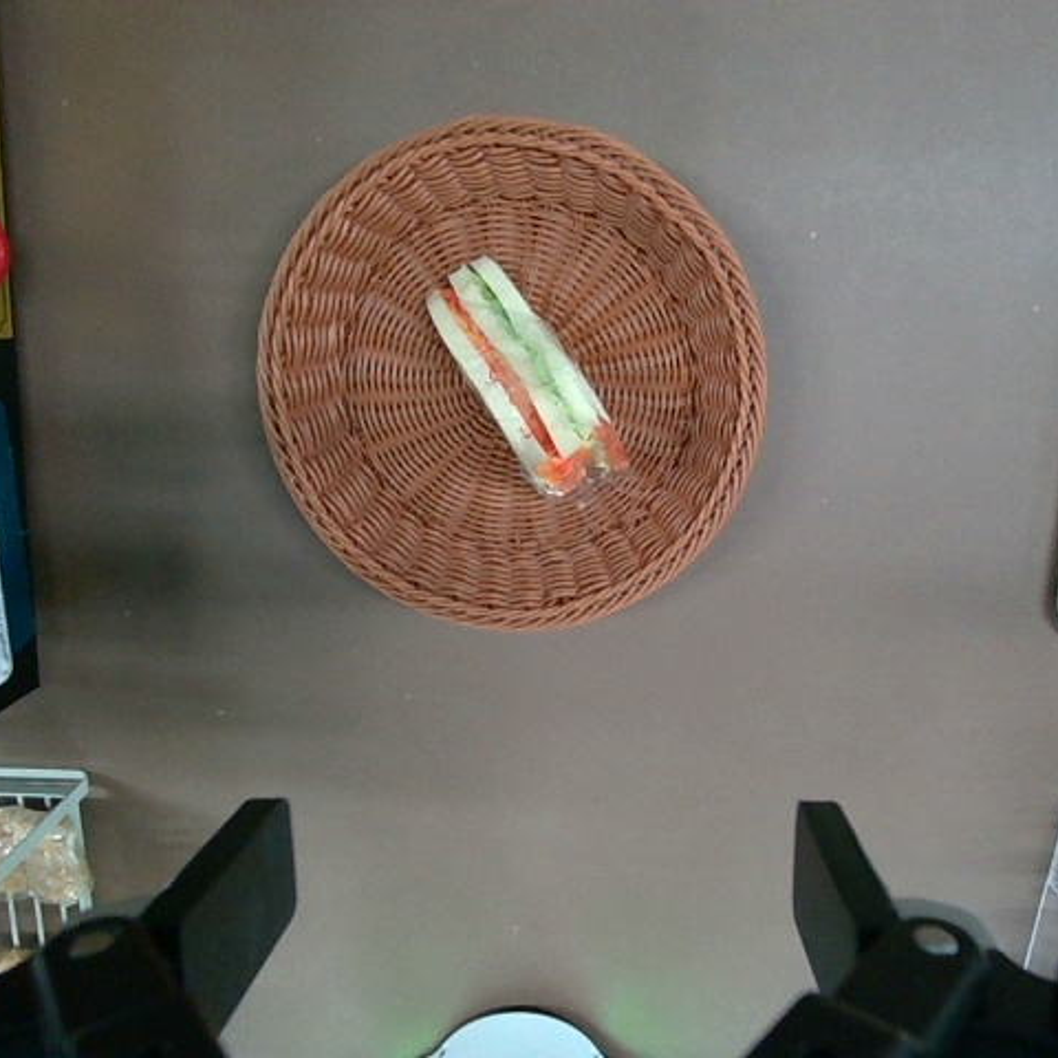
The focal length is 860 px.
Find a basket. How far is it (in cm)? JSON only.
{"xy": [364, 508], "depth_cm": 53.8}
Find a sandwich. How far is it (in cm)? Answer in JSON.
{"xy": [525, 380], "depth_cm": 44.8}
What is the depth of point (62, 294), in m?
0.52
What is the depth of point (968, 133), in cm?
50.6
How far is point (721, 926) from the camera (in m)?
0.67
